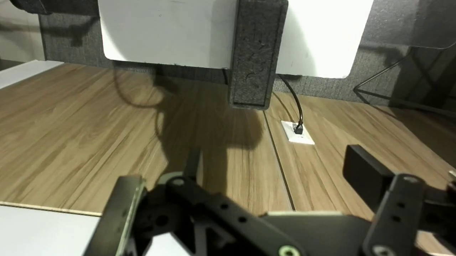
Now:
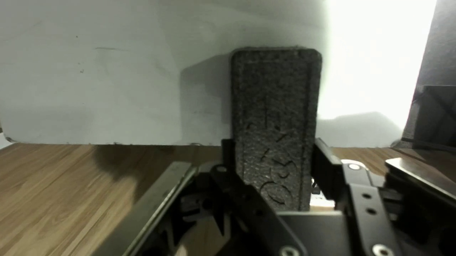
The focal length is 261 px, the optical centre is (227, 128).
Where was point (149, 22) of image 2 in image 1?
out of view
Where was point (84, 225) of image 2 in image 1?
[113, 142]
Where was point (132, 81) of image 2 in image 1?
[190, 24]
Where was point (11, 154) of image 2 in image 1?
[34, 84]
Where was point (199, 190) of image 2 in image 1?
on the gripper
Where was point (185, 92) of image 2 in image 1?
[222, 34]
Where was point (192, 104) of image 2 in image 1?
[226, 41]
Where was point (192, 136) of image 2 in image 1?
[223, 62]
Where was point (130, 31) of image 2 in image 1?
out of view
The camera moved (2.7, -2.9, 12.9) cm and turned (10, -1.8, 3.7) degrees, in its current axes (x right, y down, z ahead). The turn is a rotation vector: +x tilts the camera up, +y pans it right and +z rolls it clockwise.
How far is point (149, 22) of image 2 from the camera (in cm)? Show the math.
Same point in image 1: out of view, so can't triangulate
Depth ≈ 16.8 cm
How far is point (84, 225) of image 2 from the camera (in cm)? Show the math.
Same point in image 1: (113, 142)
Lens distortion: small
Corrected for the turn = (113, 142) rotated by (-10, 1.8, -3.7) degrees = (122, 195)
Parallax in x = 122 − 84 = 38 px
Pixels from centre = 122 − 227 = -105 px
Depth = (focal length × move right − pixels from centre × move ahead) / parallax = (261 × 2.7 − (-105) × 12.9) / 38 = (704.7 − (-1354.5)) / 38 = 2059.2 / 38 = 54.2 cm
